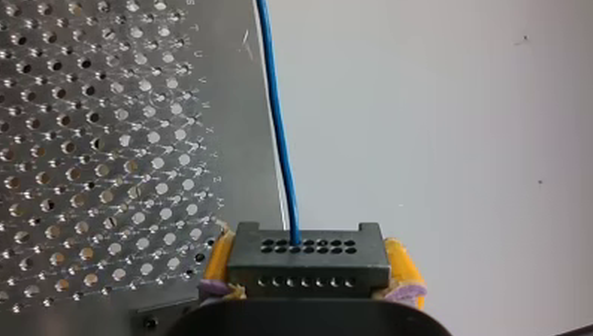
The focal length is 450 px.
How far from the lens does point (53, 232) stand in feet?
1.100

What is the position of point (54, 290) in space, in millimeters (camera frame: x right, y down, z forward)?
(-178, 90, 332)

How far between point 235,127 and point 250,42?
2.78 inches

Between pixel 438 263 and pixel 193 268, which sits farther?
pixel 438 263

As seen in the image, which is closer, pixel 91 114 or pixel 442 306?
pixel 91 114

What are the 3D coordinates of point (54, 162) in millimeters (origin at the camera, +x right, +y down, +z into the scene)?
(-178, -4, 336)

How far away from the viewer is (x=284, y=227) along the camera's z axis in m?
0.378

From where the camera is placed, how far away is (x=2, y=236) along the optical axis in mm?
324

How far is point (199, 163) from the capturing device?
1.182ft

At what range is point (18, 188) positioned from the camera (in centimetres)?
32.7

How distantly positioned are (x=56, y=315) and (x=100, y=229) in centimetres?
7.0

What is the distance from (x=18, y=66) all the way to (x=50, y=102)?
32 millimetres

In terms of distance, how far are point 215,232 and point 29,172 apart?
141mm

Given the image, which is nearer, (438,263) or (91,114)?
(91,114)

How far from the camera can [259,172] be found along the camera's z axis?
14.65 inches

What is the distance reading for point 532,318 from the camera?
0.485 m

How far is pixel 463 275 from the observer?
462 millimetres
